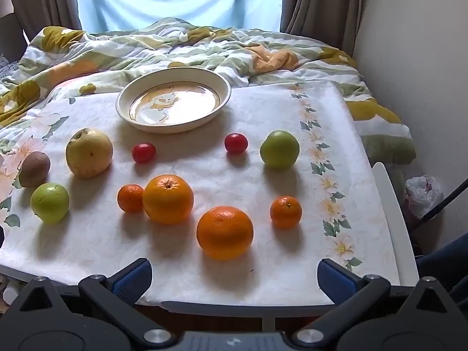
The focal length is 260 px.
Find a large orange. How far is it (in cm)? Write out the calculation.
Location: (224, 231)
Endpoints: (196, 233), (253, 233)
Size in the image = 253 - 196 = 57 px
Real size ≈ 5.6 cm
Distance from the camera = focal length × real size / size in the image = 260 × 5.6 / 57 = 25.5 cm
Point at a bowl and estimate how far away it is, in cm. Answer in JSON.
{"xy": [175, 99], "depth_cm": 43.0}
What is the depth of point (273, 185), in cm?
33.1
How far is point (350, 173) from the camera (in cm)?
34.3
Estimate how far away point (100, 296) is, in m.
0.07
